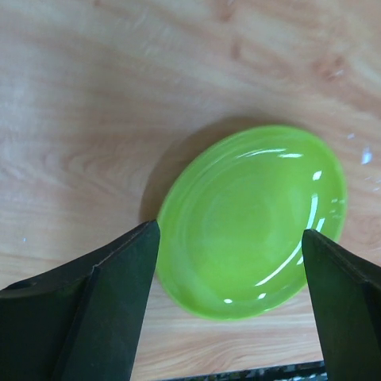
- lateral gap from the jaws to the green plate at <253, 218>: 17 millimeters to the right
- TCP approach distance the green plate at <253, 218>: 50 millimeters
